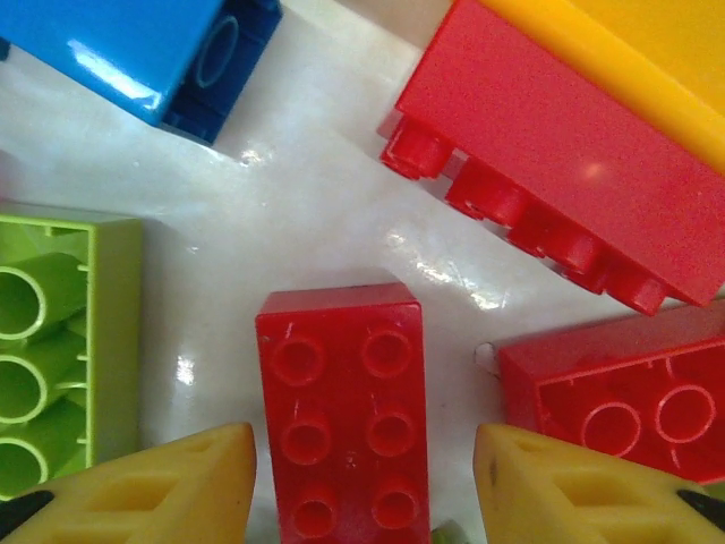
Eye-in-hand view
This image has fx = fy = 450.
Prompt: Sweeping a ruler's edge top-to-bottom across the picture, which object does it meet first, the blue brick @ [148, 58] or the lime brick @ [57, 353]?
Response: the blue brick

Prompt: If you covered the half of the photo that does show the lime brick @ [57, 353], which half would stay visible, left or right?
Response: right

Prompt: Dragging the mouse pointer from the blue brick @ [148, 58] to the red six-stud brick @ [346, 421] in this image, which way would it move, right or left?
Response: right

Prompt: Tap the lime brick @ [57, 353] on its side nearest the red six-stud brick @ [346, 421]. Does it scoot left or right as the camera sees it?
Response: left

